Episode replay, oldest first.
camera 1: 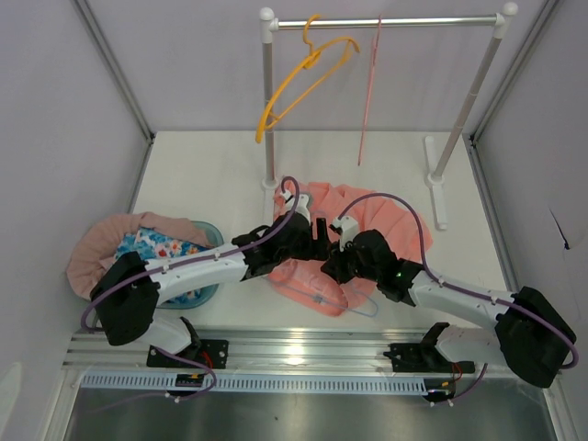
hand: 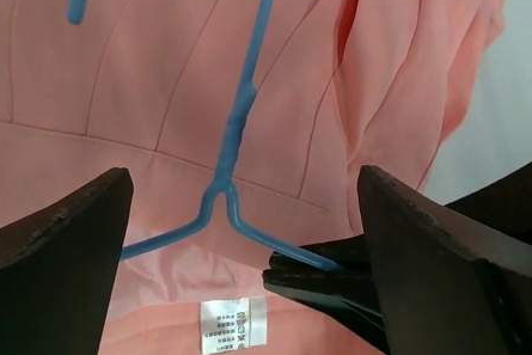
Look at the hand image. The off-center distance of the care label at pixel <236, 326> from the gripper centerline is 0.4 centimetres left.
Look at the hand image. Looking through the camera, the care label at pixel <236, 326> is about 25.1 centimetres away.
